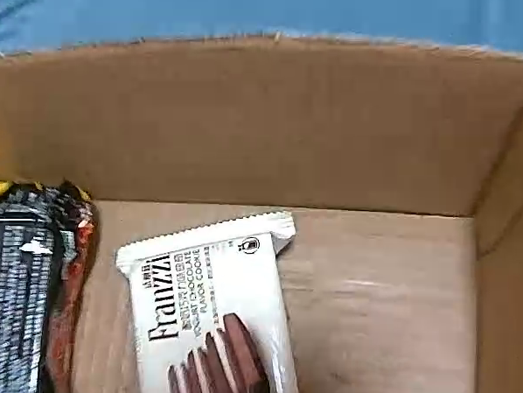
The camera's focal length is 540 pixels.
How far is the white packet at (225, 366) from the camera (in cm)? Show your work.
Actual size ≈ 6.1 cm
Edges: (138, 382), (292, 354)
Apparent size = √((292 - 138)² + (382 - 354)²) = 157 px
Depth = focal length · actual size / apparent size = 540 · 6.1 / 157 = 21.0 cm
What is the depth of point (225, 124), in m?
0.199
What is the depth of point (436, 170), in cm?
20.5
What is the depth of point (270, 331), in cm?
20.3
